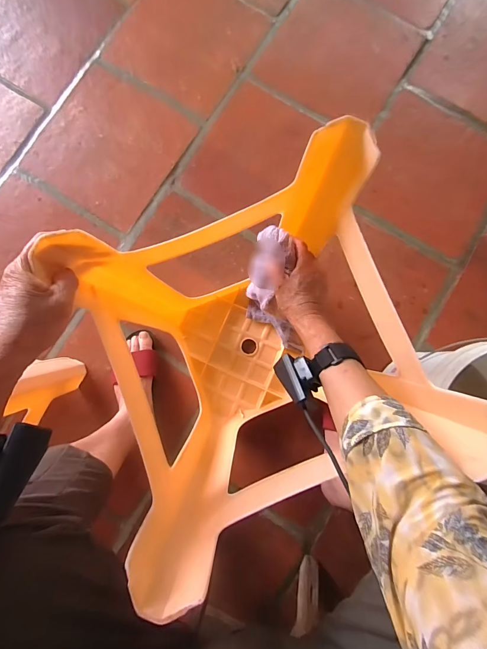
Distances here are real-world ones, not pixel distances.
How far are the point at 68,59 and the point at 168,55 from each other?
0.253 meters

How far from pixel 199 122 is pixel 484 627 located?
0.912 meters

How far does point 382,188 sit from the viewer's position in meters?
0.808

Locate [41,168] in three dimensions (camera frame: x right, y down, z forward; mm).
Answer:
(-488, -381, 763)

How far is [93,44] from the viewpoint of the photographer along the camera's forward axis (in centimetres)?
78.8

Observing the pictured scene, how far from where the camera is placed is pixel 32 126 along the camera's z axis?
768 millimetres

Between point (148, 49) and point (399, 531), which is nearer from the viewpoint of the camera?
point (399, 531)

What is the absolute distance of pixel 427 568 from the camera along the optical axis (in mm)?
245

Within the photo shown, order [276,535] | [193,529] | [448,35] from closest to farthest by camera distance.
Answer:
[193,529] → [276,535] → [448,35]

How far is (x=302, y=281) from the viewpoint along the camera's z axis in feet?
1.472

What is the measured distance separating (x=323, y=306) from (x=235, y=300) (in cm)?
21.9

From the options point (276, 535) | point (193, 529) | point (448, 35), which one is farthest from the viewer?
point (448, 35)

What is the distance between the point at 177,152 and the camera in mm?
771

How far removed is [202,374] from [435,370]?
17.42 inches

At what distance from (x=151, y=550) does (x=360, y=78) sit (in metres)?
1.044

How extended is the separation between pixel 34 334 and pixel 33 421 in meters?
0.425

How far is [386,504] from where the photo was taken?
291 millimetres

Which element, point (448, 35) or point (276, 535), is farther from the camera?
point (448, 35)

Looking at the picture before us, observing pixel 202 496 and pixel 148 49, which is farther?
pixel 148 49

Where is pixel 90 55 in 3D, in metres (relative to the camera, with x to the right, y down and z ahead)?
(-0.387, -0.683, 0.782)

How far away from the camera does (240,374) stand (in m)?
0.746

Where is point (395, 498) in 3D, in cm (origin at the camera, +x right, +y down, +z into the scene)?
(12.5, 14.2, 28.9)

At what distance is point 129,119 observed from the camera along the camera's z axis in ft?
2.522
